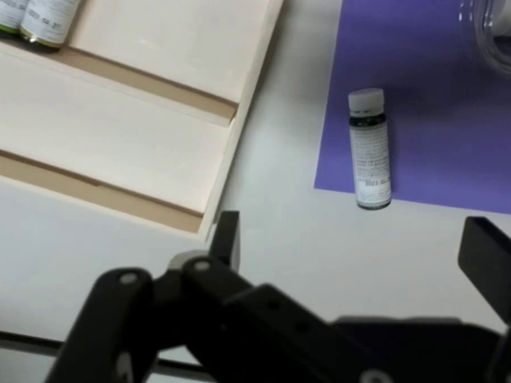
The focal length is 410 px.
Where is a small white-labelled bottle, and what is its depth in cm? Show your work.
Position in the image: (366, 123)
Edges: (364, 89), (376, 209)
Apparent size = √((376 - 364)² + (209 - 89)²) = 121 px
Actual size ≈ 8.0 cm
Distance from the camera = focal length × actual size / apparent size = 410 × 8.0 / 121 = 27.1 cm
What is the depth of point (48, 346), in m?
0.369
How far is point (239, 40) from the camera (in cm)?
26.3
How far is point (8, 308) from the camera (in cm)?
35.0
